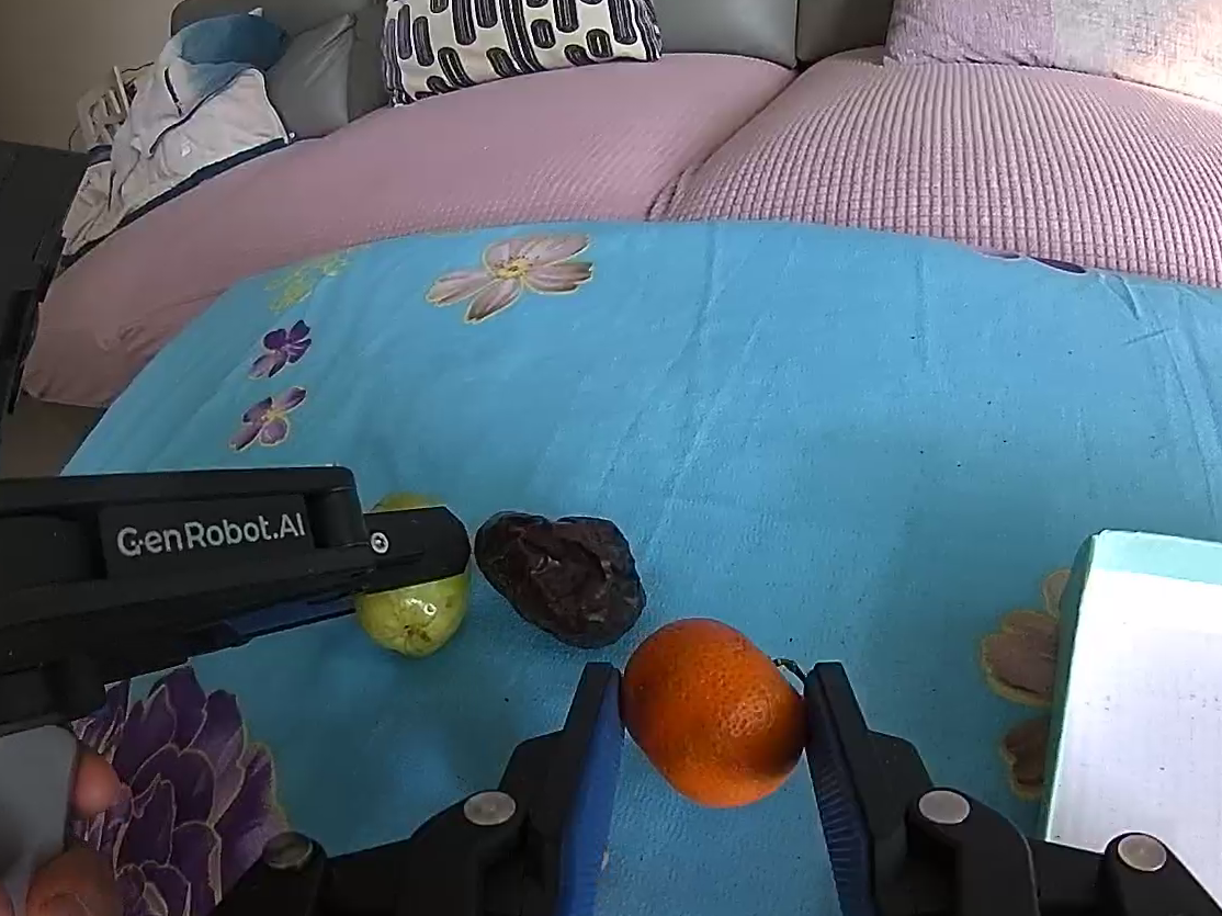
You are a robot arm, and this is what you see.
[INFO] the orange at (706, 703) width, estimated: 35mm.
